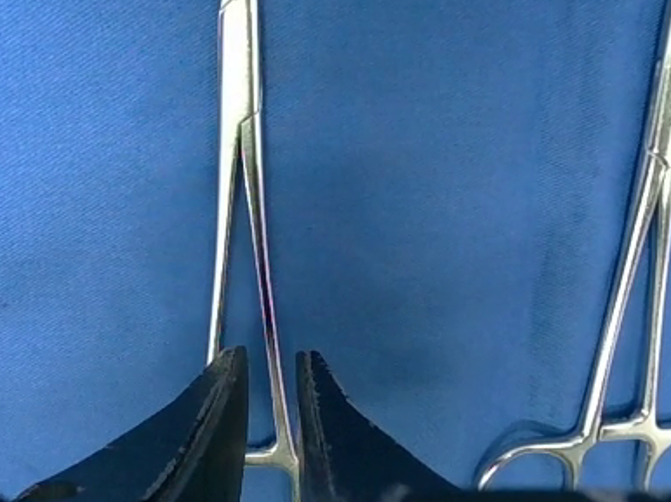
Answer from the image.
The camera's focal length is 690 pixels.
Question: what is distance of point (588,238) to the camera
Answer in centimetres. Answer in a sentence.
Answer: It's about 15.8 centimeters away.

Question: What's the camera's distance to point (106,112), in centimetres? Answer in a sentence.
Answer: Its depth is about 13.7 centimeters.

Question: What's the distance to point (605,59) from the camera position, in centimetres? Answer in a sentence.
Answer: I'd say 14.5 centimeters.

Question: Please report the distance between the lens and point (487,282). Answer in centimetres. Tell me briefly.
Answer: Roughly 15.9 centimeters.

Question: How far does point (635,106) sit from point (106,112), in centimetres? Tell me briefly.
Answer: Best guess: 11.0 centimeters.

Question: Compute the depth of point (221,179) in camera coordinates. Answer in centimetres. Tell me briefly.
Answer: 14.3 centimeters.

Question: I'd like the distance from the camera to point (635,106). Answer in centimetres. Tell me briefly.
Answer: 14.9 centimeters from the camera.

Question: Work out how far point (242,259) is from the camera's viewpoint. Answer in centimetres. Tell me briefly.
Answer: Depth: 15.0 centimeters.

